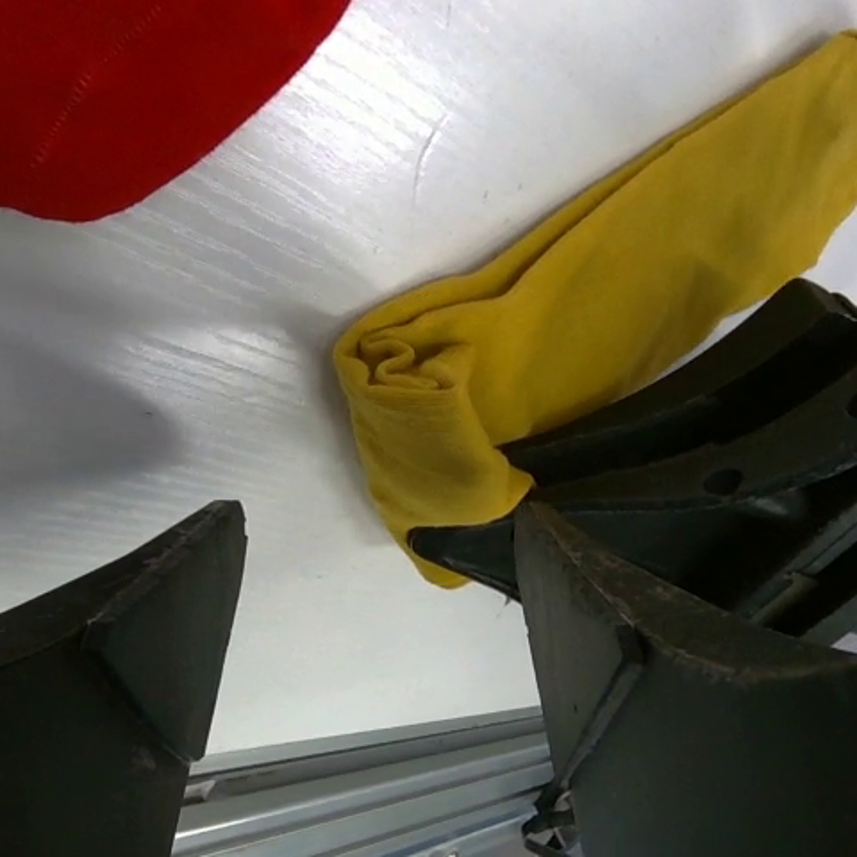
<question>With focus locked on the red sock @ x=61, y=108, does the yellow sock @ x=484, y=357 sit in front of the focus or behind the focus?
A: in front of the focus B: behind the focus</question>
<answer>B</answer>
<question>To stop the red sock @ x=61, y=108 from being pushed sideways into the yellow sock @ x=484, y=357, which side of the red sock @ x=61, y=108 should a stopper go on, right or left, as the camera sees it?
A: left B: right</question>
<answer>B</answer>
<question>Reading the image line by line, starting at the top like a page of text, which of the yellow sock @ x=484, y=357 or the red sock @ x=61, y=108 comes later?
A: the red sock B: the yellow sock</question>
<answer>B</answer>
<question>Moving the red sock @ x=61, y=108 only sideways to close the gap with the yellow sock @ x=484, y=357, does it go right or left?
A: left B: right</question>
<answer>B</answer>
